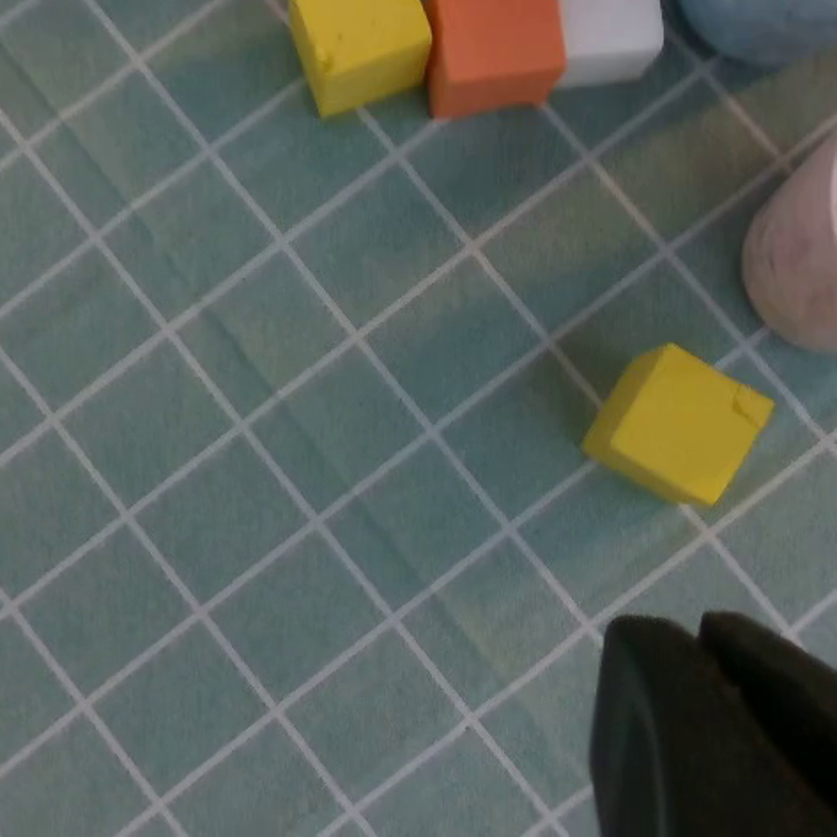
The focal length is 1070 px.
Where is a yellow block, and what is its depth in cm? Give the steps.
Pixel: (678, 422)
Opposite edges: (612, 388), (742, 464)
Apparent size = √((742 − 612)² + (464 − 388)²) = 151 px
Real size ≈ 4.8 cm
Distance from the camera = focal length × real size ÷ apparent size = 1070 × 4.8 ÷ 151 = 34.0 cm
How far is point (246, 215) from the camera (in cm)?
39.2
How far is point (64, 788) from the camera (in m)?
0.37
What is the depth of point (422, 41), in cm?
35.7
